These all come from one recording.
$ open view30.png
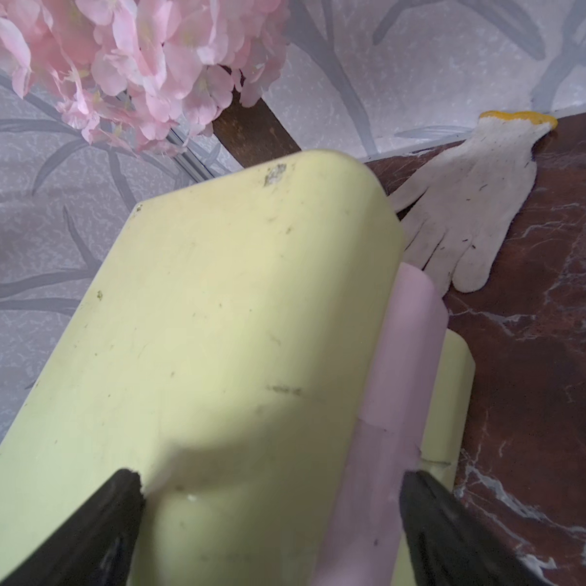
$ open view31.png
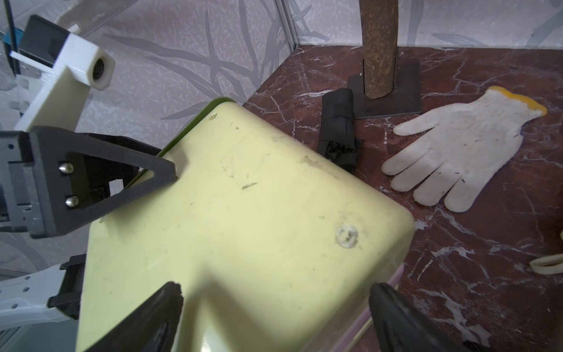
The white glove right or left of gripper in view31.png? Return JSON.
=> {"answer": "right"}
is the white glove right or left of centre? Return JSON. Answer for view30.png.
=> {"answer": "right"}
